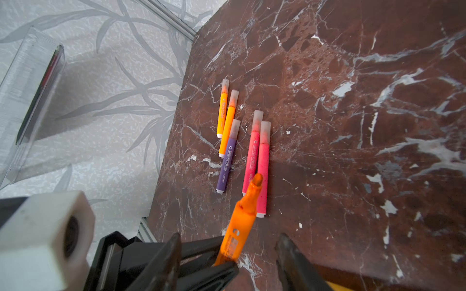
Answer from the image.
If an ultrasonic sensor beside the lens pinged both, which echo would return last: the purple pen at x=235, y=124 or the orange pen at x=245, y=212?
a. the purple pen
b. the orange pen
a.
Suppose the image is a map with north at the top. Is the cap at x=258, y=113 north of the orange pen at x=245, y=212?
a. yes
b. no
a.
